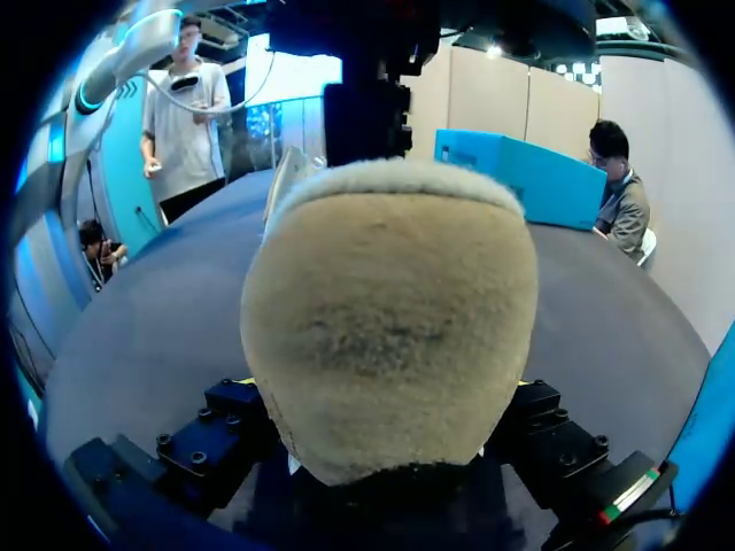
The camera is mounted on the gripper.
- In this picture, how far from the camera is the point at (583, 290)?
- 20.5 centimeters.
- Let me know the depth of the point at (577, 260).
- 26.5 centimeters.
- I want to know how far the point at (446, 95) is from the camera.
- 162.0 centimeters.
